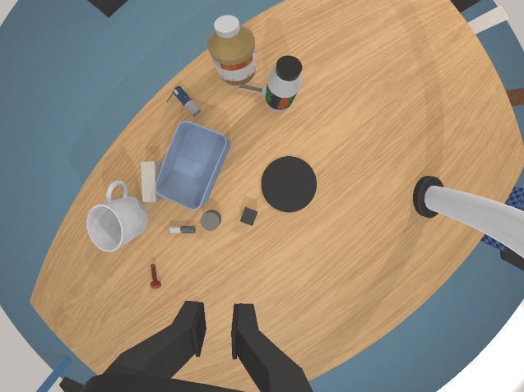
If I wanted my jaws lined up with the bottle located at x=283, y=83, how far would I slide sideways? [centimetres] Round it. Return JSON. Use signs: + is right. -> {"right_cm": 6}
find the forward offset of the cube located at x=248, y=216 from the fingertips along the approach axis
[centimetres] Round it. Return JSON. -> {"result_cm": 26}
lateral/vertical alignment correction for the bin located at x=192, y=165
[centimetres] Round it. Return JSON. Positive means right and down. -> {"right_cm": -8, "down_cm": -9}
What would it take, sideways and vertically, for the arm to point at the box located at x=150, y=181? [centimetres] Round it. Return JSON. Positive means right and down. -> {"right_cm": -16, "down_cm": -6}
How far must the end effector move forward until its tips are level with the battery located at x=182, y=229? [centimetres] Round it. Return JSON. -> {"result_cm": 28}
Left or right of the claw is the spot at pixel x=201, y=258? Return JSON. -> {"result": "left"}
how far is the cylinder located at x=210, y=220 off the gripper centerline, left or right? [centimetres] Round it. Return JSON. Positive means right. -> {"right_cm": -5}
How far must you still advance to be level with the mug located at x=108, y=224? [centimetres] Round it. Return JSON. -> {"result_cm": 27}
